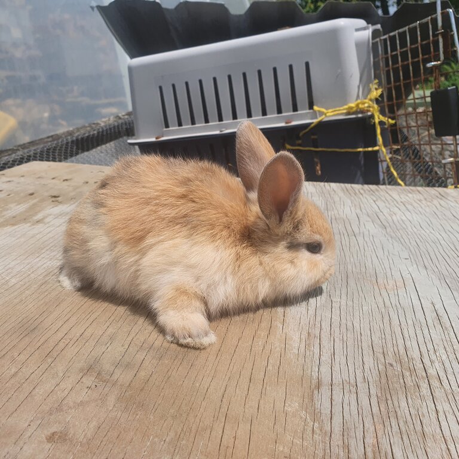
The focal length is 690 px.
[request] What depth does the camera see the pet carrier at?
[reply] 1.20 m
